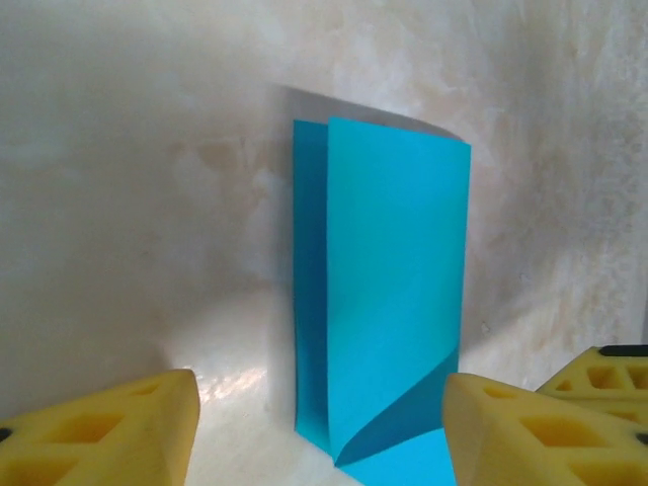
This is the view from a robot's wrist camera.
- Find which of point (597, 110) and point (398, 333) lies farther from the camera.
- Point (597, 110).
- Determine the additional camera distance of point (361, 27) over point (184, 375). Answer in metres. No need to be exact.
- Roughly 0.04m.
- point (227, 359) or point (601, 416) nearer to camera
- Point (601, 416).
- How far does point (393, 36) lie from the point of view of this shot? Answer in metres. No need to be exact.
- Roughly 0.14m.
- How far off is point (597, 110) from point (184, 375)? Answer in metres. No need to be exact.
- Roughly 0.35m.
